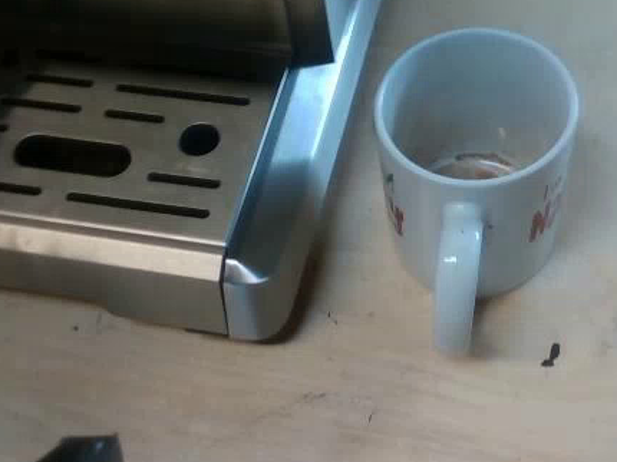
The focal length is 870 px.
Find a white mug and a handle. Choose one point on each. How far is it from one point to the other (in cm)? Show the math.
White mug: pixel (477, 114), depth ≈ 40.5 cm
Handle: pixel (461, 240), depth ≈ 33.8 cm
Offset in the image plane ≈ 6.3 cm
Depth offset = 40.5 - 33.8 = 6.7 cm
Distance = √(offset in the image plane² + depth offset²) = √(6.3² + 6.7²) = 9.2 cm
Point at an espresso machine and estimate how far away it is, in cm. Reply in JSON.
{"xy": [128, 89], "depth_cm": 42.6}
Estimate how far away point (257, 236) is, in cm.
37.9
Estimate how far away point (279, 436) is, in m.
0.391
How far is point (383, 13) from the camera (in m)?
0.513
